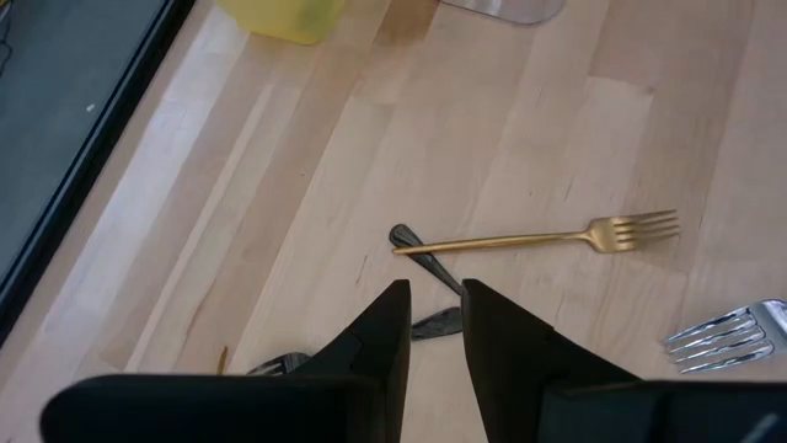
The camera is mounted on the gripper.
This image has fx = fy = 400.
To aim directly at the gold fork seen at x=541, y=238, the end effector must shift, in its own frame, down.
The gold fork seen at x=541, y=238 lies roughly 0.190 meters from the fingertips.
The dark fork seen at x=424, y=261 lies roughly 0.186 meters from the fingertips.
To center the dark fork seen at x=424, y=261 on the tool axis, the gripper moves 0.010 meters right and 0.070 meters down.
